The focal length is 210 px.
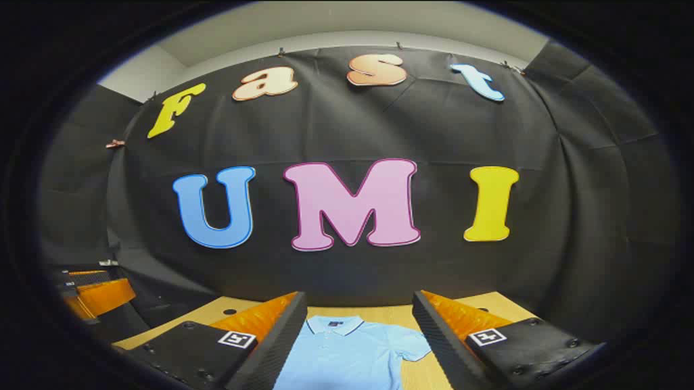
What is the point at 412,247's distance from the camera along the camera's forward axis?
55.8 cm

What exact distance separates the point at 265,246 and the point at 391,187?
0.423 metres

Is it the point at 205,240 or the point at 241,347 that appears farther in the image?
the point at 205,240

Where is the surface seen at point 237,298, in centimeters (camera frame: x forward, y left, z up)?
(62.2, 45.3, -44.7)

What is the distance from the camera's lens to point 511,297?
0.534 m

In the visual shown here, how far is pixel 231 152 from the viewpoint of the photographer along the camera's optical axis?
0.559 metres

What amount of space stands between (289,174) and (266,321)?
497mm

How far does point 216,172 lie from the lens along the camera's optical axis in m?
0.568

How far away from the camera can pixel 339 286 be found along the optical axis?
0.587 metres

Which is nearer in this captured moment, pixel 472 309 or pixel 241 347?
pixel 241 347

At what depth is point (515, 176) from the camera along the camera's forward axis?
505 mm

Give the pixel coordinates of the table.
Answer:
(434,380)

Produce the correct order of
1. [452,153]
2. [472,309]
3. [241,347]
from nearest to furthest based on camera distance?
[241,347] < [472,309] < [452,153]

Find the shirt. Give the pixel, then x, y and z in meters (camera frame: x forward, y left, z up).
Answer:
[345, 366], at (0.303, 0.010, -0.447)

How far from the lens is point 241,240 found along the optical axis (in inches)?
22.89

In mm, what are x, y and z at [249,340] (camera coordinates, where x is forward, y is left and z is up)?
(57, 44, -69)

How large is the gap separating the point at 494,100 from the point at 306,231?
0.830 meters

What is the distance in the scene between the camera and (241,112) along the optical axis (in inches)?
21.60

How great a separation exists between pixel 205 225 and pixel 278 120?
46.8 centimetres
